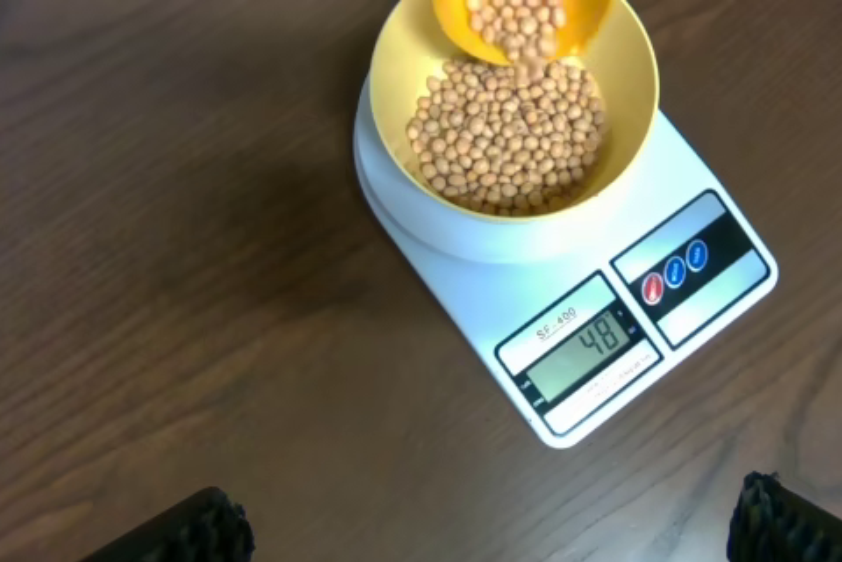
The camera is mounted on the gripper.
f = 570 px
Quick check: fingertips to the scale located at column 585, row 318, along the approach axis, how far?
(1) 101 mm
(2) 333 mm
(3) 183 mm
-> (3)
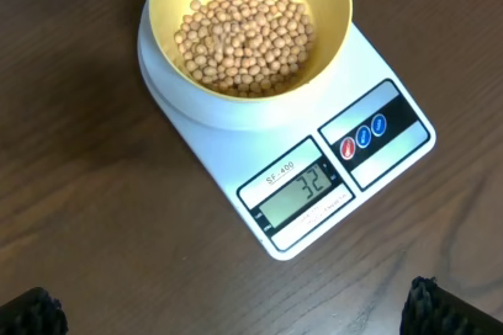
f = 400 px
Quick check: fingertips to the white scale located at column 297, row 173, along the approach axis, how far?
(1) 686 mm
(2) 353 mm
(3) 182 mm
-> (3)
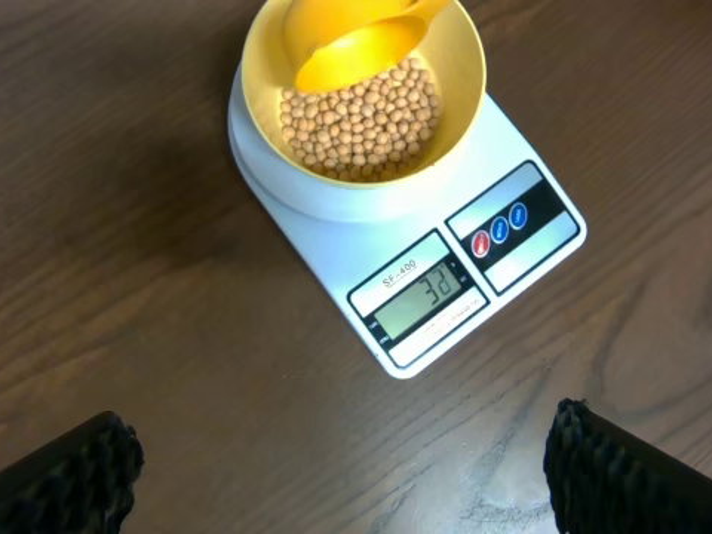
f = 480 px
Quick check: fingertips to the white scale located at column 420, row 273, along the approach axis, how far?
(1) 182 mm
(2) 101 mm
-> (1)
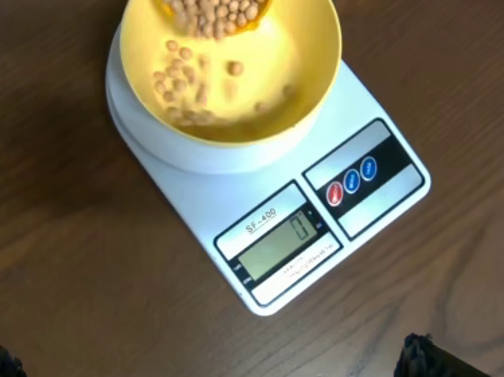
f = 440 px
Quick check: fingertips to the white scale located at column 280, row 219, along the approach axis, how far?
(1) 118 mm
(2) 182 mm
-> (2)
